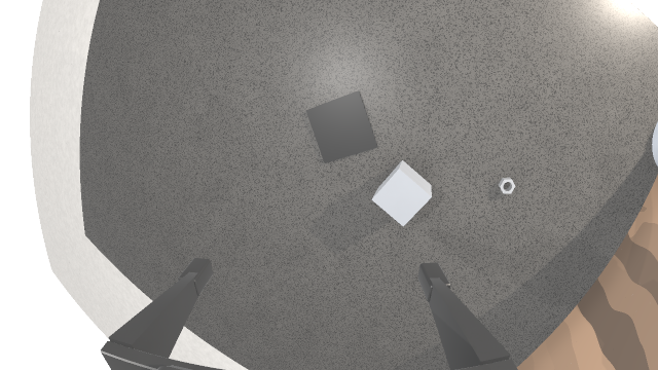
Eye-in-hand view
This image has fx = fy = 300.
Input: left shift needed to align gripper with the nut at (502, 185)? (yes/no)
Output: No
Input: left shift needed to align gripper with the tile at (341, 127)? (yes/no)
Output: No
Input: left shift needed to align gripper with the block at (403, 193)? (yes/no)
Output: No
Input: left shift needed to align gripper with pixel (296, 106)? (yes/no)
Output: Yes
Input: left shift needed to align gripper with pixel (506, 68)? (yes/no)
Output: No
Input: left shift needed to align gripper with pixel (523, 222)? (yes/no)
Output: No
